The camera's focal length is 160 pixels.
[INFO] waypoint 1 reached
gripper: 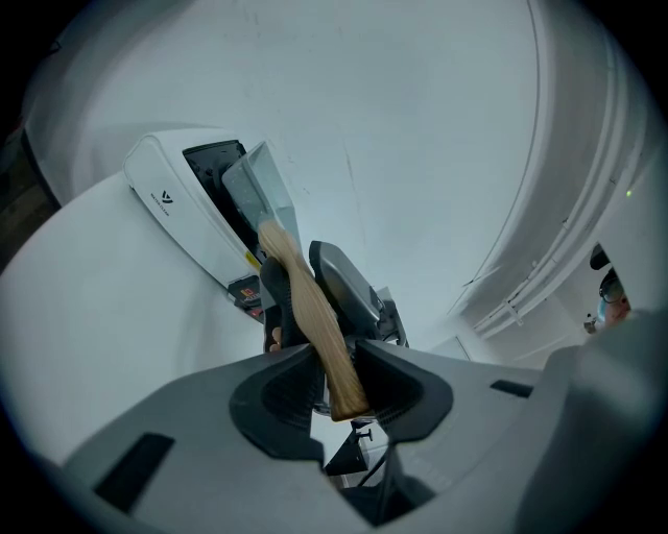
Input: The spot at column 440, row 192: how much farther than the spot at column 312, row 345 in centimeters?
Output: 42.3 cm
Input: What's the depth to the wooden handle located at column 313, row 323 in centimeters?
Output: 9.1 cm
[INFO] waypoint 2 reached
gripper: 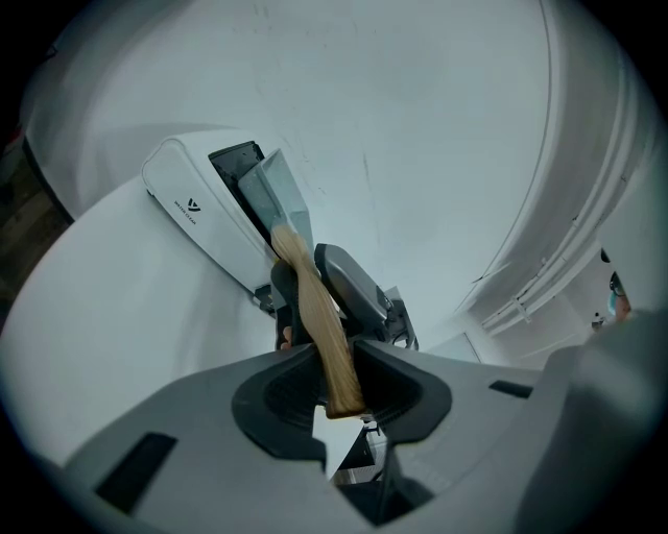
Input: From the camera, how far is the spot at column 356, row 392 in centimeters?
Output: 7.9 cm
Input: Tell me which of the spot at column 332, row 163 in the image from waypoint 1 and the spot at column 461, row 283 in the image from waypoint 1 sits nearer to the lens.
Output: The spot at column 332, row 163 in the image from waypoint 1
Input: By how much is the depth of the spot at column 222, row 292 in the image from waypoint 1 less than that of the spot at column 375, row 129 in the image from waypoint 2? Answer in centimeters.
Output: 10.5 cm
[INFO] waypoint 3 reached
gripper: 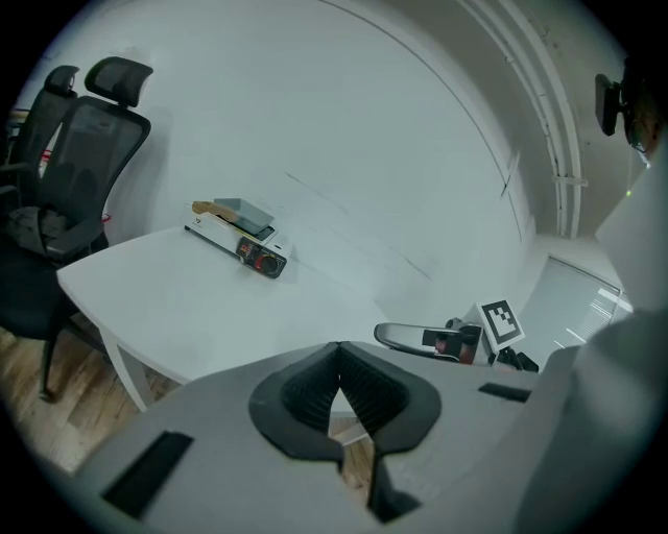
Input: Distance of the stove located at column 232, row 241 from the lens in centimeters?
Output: 38.6 cm
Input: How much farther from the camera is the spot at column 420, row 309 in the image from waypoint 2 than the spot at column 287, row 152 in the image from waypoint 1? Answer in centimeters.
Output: 97.2 cm
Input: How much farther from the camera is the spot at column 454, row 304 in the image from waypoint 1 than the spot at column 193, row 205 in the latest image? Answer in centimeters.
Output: 142.8 cm
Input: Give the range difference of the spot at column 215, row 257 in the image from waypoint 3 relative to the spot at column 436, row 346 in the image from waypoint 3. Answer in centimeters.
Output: 21.7 cm
